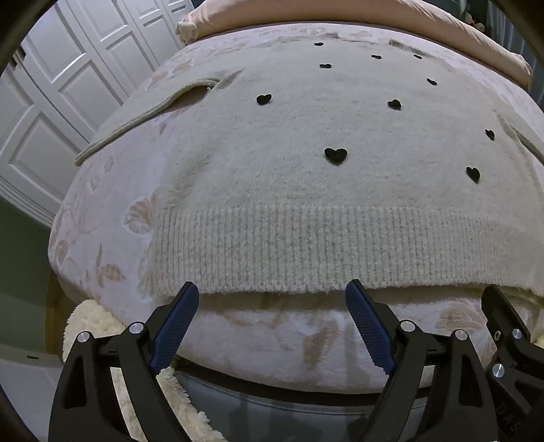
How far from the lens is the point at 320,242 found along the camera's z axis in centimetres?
14.6

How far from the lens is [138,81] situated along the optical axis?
2.967 ft

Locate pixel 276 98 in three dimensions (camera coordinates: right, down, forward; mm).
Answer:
(4, -164, 229)

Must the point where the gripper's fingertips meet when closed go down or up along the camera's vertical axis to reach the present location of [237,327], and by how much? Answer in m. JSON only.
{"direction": "down", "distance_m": 0.042}

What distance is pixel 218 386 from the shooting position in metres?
0.16

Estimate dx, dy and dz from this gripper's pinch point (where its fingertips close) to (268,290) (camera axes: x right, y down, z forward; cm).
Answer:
(-0.3, 0.9, 1.1)

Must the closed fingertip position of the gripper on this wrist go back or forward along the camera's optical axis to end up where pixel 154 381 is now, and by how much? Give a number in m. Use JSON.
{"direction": "back", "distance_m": 0.086}

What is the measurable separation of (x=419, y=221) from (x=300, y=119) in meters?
0.16

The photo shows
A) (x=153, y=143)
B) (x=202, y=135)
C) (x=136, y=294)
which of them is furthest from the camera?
(x=153, y=143)

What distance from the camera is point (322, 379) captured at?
12.4 cm

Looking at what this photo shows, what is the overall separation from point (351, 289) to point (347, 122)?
173mm

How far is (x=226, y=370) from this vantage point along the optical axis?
13.9 cm

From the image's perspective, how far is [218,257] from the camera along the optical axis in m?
0.16

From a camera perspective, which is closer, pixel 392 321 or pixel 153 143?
pixel 392 321

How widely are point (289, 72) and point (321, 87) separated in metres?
0.07

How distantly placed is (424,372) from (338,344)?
0.278ft

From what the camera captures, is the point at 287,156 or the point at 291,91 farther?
the point at 291,91

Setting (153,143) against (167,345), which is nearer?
(167,345)

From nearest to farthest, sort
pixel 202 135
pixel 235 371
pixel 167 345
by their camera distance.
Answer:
pixel 167 345 < pixel 235 371 < pixel 202 135

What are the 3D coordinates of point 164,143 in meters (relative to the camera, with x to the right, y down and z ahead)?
(-0.155, -0.120, 0.251)

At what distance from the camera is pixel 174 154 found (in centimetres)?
20.4

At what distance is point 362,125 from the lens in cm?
18.6

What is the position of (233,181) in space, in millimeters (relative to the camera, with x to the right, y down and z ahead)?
(-37, -43, 186)

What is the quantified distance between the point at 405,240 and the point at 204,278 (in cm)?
15.5

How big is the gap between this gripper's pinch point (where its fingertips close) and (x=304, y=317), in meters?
0.04

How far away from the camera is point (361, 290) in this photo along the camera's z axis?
96mm

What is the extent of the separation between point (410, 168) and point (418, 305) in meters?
0.12
